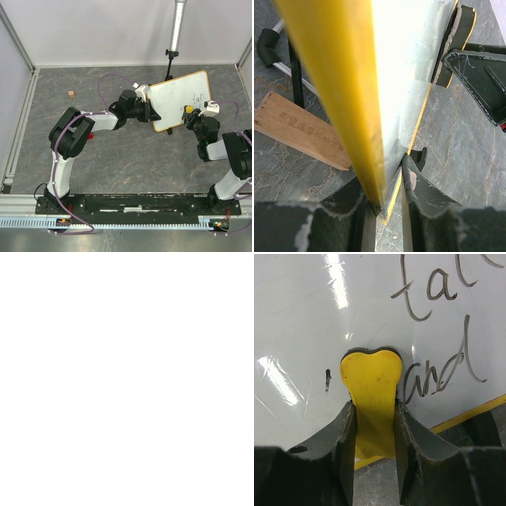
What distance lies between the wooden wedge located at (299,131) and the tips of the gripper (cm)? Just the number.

6.2

